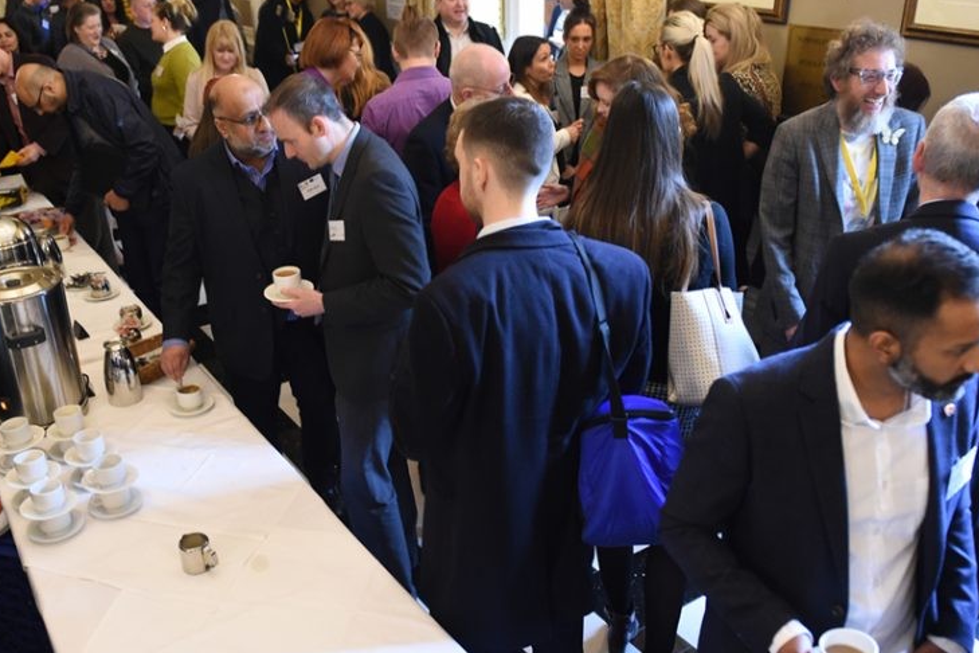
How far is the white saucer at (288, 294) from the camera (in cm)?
215.0
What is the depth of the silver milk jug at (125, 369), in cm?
239.3
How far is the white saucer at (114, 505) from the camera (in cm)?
195.5
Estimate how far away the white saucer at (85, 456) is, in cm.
204.3
